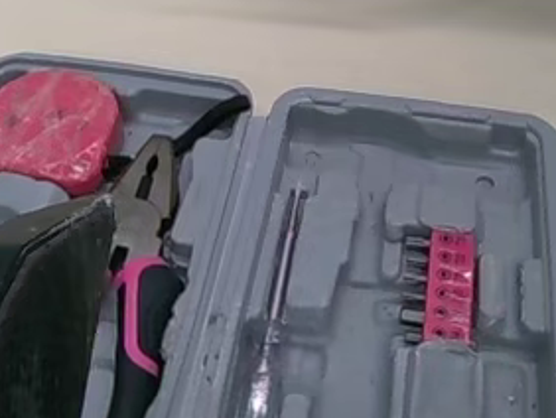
The camera sees pixel (62, 77) at a depth of three hundred thirty-one millimetres.
The image puts the case at (336, 263) at a depth of two hundred seventy-nine millimetres.
In camera coordinates, pixel (450, 375) has a depth of two hundred fifty-one millimetres.
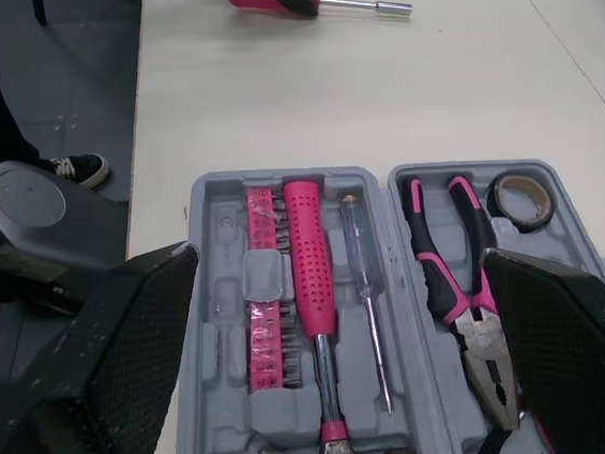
The camera sees the slim tester at (365, 268) at a depth of two hundred forty-six millimetres.
The image puts the hammer at (307, 280) at a depth of two hundred thirty-four millimetres.
In camera coordinates, pixel (367, 290) has a depth of two hundred thirty-eight millimetres.
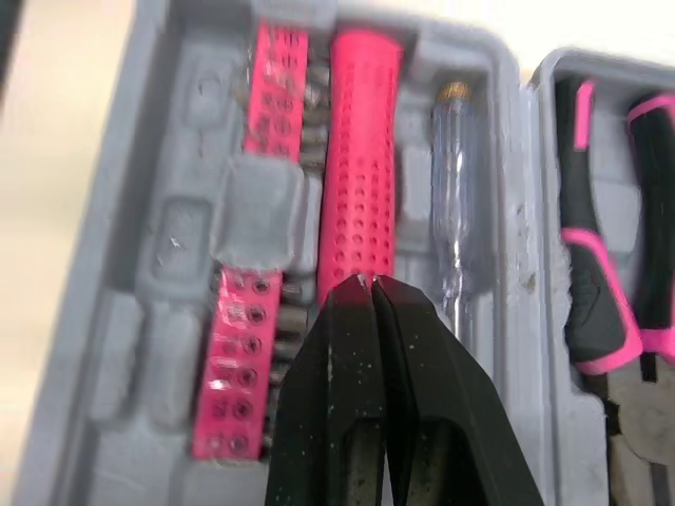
The camera sees the pink handle at (362, 159) at a depth of one hundred nineteen millimetres.
The image puts pixel (315, 264) at a depth of one hundred fifteen millimetres.
In camera coordinates, pixel (469, 325) has a depth of one hundred seventeen millimetres.
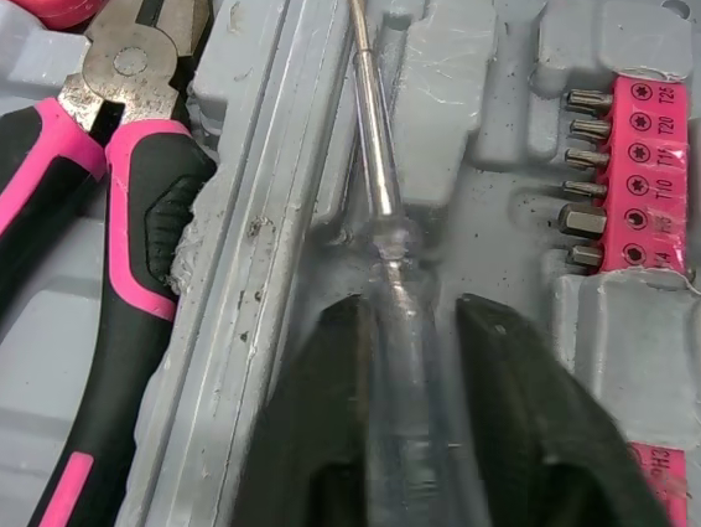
The camera sees pixel (60, 520) at a depth of eighty-four millimetres.
The image puts pixel (330, 356) at a depth of seventy-eight millimetres.
In camera coordinates, pixel (451, 272) has a depth of one hundred seven millimetres.
